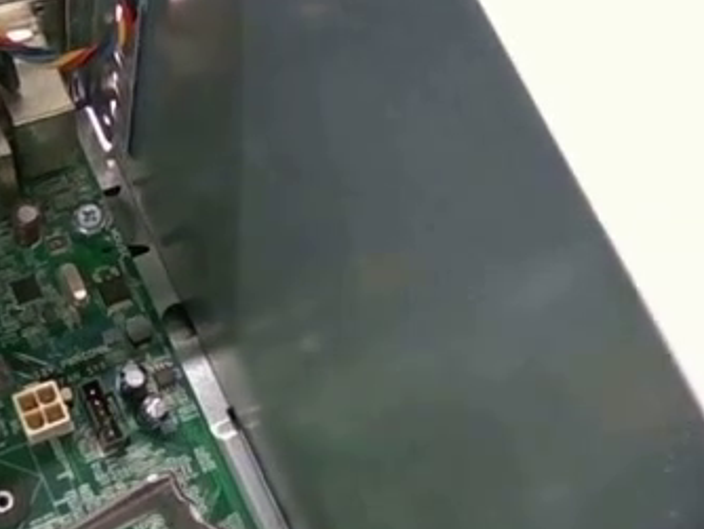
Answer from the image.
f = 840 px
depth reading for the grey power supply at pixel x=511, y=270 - 85 mm
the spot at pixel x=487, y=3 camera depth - 77 mm
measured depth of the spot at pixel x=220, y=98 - 140 mm
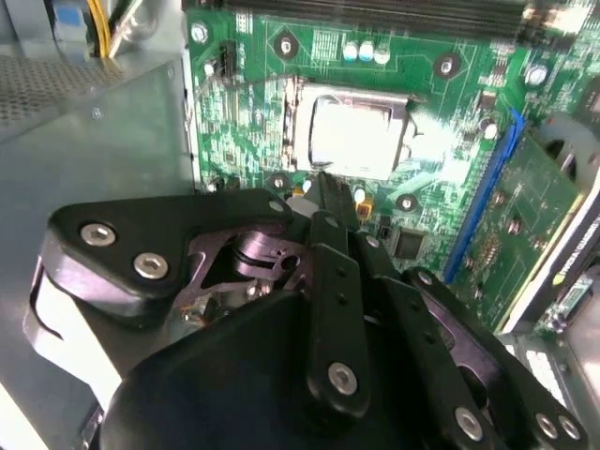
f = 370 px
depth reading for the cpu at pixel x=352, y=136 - 190 mm
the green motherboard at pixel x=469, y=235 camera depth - 204 mm
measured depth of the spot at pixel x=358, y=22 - 159 mm
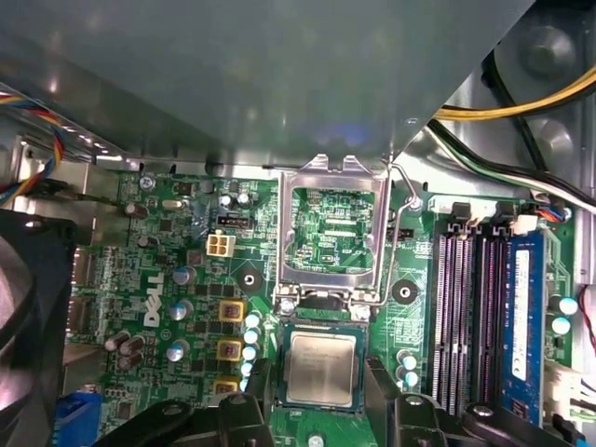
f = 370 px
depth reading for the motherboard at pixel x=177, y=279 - 173 mm
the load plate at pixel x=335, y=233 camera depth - 180 mm
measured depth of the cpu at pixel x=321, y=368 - 170 mm
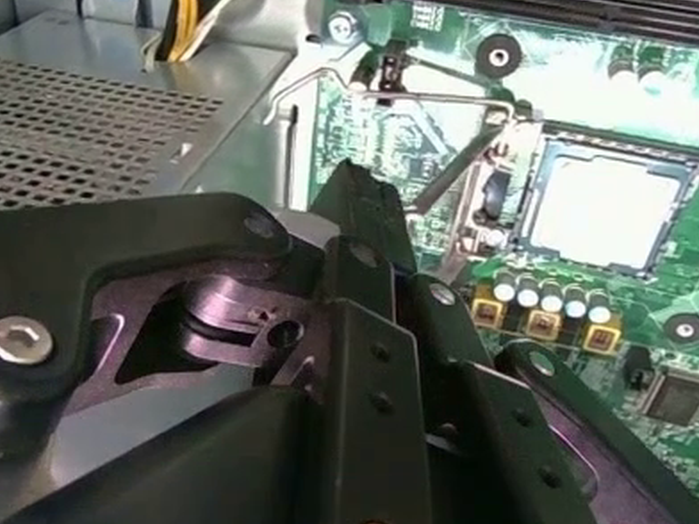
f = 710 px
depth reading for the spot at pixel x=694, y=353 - 232 mm
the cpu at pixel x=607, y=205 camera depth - 202 mm
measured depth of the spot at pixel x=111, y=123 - 168 mm
